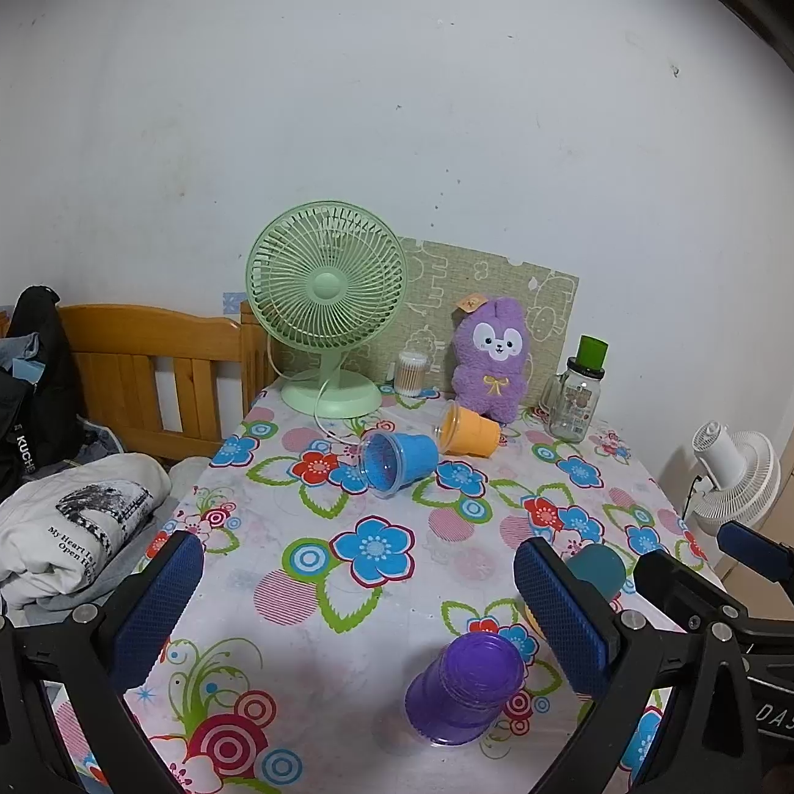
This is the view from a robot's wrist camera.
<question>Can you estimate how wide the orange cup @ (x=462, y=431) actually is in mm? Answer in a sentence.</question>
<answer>The physical width of the orange cup @ (x=462, y=431) comes out to 63 mm.</answer>
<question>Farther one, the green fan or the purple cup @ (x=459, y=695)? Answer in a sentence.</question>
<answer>As for the green fan and the purple cup @ (x=459, y=695), the farther away is the green fan.</answer>
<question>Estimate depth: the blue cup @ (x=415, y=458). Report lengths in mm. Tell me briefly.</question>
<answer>The blue cup @ (x=415, y=458) sits 428 mm from the camera.</answer>
